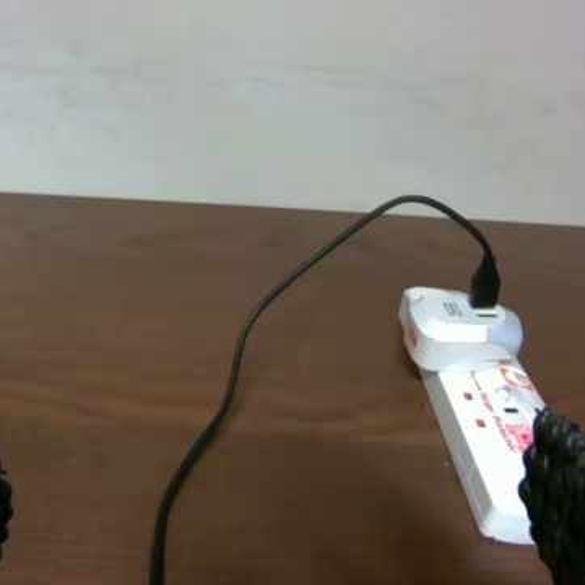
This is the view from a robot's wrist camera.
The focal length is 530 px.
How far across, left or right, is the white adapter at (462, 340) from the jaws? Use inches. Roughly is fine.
My estimate is 5 in right.

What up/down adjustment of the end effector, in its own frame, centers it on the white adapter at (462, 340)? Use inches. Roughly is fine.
The gripper should go 4 in down.

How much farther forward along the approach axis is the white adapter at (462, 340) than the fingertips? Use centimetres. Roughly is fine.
It's 22 cm.

